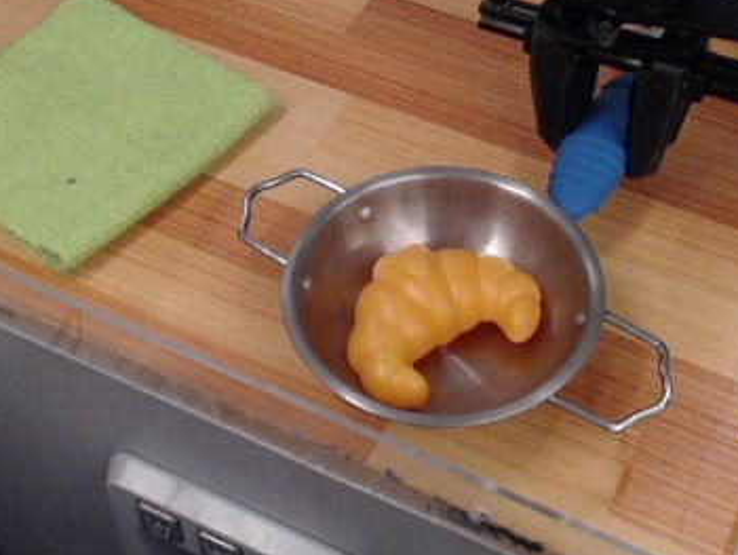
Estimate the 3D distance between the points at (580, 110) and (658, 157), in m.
0.040
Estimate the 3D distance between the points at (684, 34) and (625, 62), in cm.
2.2
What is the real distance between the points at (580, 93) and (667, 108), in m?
0.044
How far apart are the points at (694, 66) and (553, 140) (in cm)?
6.3
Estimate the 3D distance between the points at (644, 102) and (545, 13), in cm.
4.4
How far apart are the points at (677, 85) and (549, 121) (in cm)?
5.3
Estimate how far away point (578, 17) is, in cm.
43.4
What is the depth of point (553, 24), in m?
0.425
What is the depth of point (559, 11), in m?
0.426
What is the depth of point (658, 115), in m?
0.419
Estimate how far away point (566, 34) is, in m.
0.426
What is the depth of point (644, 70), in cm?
41.6
